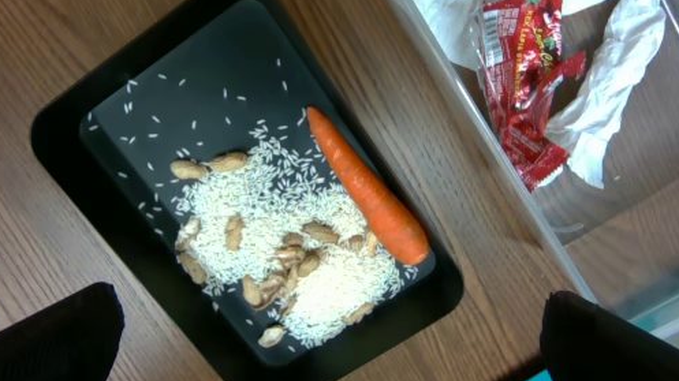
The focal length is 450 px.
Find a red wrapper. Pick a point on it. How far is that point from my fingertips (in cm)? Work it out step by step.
Where the fingertips would meet: pixel (330, 309), depth ≈ 9.5 cm
Red wrapper: pixel (523, 56), depth ≈ 29.1 cm
Forward = object depth - fingertip depth = 29.1 - 9.5 = 19.6 cm
Right of the fingertips ≈ 12.6 cm
Down from the fingertips ≈ -9.7 cm
Distance = √(forward² + right² + down²) = √(19.6² + 12.6² + (-9.7)²) = 25.2 cm
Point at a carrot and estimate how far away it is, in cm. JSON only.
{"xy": [366, 191], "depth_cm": 31.4}
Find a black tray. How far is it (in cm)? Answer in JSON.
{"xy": [141, 82], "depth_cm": 31.7}
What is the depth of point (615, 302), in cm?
35.7
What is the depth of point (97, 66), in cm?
31.3
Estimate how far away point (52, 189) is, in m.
0.33
